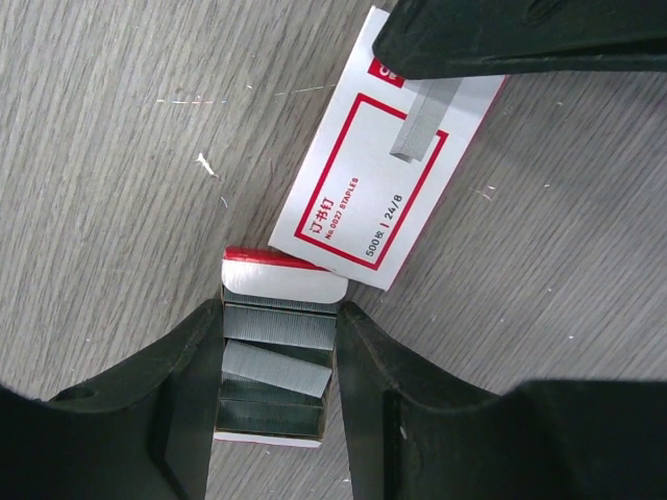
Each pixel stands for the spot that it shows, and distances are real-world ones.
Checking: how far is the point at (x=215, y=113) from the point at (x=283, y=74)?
2.2 cm
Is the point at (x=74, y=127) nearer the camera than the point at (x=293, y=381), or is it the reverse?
The point at (x=74, y=127)
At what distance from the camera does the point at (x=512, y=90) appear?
13.2 cm
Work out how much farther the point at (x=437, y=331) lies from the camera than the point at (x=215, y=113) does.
3.1 cm
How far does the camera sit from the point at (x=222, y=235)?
13.9 cm
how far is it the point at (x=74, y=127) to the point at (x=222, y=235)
5.3 cm
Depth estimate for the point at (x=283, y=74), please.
12.5 cm
